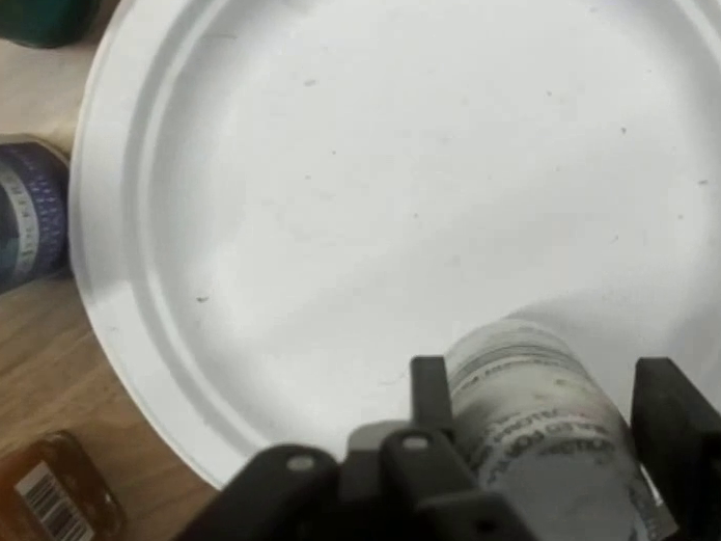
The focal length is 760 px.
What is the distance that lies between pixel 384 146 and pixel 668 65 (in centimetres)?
8.7

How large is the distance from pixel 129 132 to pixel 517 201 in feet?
0.381

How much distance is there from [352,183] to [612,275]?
8.7 cm

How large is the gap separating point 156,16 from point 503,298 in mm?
131

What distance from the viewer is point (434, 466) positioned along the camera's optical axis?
117 millimetres

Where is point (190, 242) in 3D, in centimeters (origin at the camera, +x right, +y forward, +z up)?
(-5.3, 24.1, 0.9)

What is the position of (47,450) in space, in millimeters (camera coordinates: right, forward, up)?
(-101, 252, -59)

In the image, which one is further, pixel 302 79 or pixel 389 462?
pixel 302 79

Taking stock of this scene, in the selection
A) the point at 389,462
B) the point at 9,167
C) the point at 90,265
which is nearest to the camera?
the point at 389,462

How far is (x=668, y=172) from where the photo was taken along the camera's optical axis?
0.228 m

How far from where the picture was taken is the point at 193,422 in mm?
242

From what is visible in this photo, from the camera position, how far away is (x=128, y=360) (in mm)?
239

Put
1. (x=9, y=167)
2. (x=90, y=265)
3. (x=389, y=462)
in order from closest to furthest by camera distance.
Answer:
(x=389, y=462) < (x=9, y=167) < (x=90, y=265)

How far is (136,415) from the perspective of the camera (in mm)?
262

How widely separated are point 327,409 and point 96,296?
8.0 cm

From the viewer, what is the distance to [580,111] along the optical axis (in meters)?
0.226

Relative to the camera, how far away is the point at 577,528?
0.151 meters

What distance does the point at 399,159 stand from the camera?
0.771 feet

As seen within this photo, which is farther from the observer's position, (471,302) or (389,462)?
(471,302)

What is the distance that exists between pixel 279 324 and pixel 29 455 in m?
0.088

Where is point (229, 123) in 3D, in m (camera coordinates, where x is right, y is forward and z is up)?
(-0.039, 0.233, 0.044)

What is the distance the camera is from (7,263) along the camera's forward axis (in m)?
0.202

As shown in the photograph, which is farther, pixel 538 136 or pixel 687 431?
pixel 538 136
